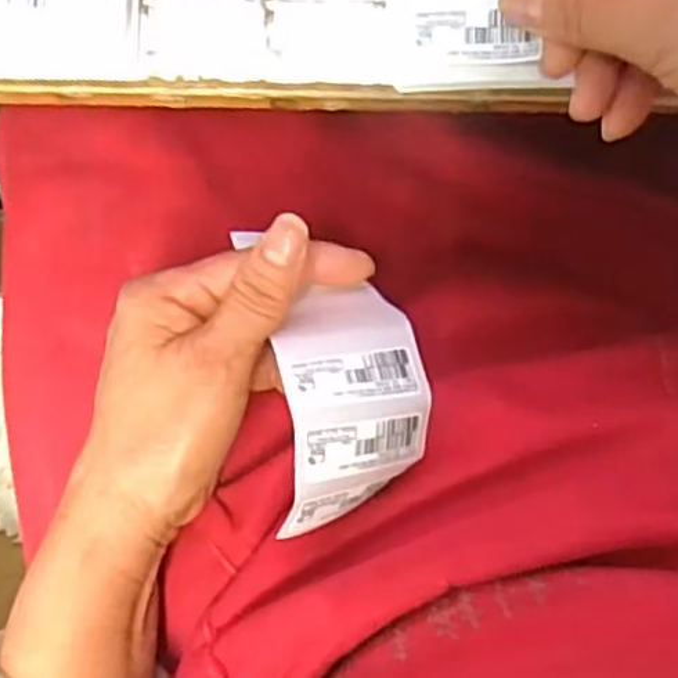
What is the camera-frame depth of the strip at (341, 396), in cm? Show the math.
Edges: (316, 286), (322, 527)
Actual size across the view ≈ 8.7 cm
Size in the image = √((322 − 316)² + (527 − 286)²) = 241 px
Focal length ≈ 840 px
Depth = focal length × actual size / size in the image = 840 × 8.7 / 241 = 30.3 cm
